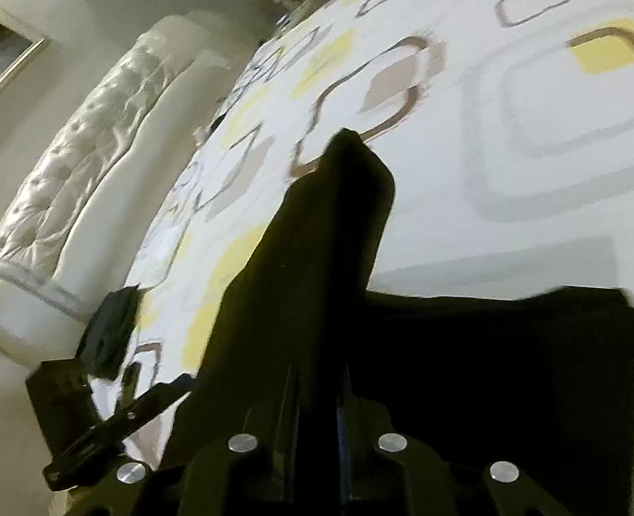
(1) The spot at (x=202, y=323): less than 120 centimetres from camera?
Solution: Yes
(2) The spot at (x=368, y=451): less than 10 centimetres from camera?
Solution: Yes
(3) The spot at (x=266, y=24): less than 300 centimetres from camera?
Solution: Yes
(4) The spot at (x=285, y=178): less than 120 centimetres from camera?
Solution: Yes
